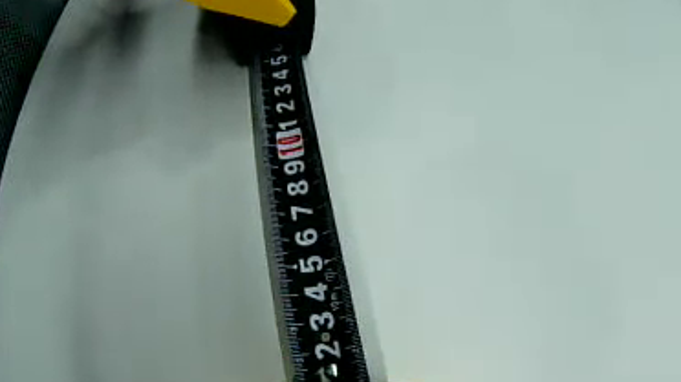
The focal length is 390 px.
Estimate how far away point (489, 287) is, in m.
0.140
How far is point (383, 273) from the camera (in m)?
0.143
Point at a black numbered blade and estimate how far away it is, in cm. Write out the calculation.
Position in the image: (310, 284)
Edges: (268, 240), (334, 226)
Size in the image = sqrt((334 - 268)^2 + (240 - 226)^2) = 67 px
Physical size: about 2.2 cm
Depth = focal length * physical size / size in the image = 390 * 2.2 / 67 = 12.8 cm
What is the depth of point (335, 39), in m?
0.196
